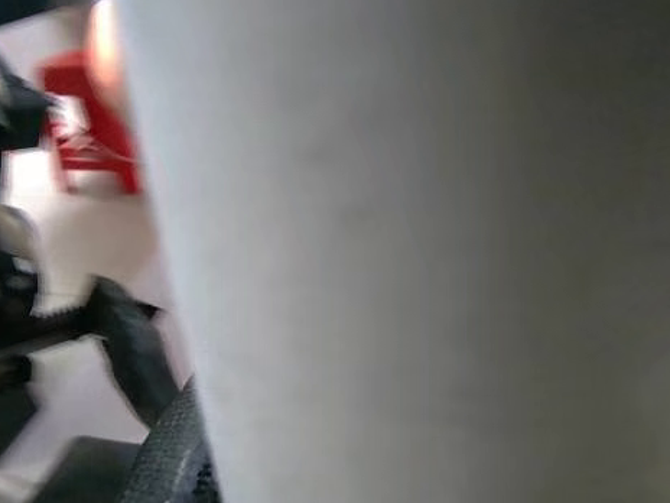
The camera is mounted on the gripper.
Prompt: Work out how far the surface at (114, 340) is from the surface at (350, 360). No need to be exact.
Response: From the surface at (114, 340) to the surface at (350, 360) it is 7 inches.

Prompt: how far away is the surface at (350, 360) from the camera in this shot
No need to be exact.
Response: The z-distance from the camera to the surface at (350, 360) is 2 inches.

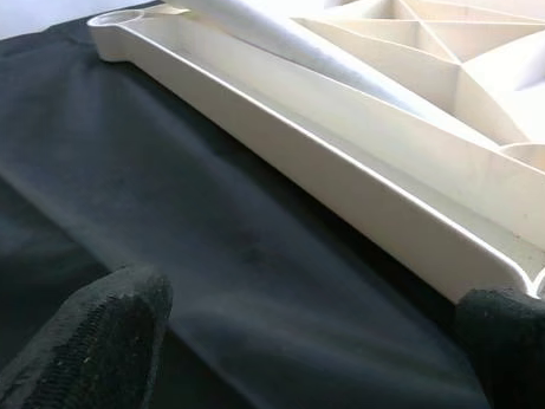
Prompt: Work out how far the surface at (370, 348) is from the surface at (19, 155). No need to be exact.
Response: From the surface at (370, 348) to the surface at (19, 155) it is 12 inches.

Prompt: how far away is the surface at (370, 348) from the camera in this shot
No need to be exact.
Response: The z-distance from the camera to the surface at (370, 348) is 8 inches.

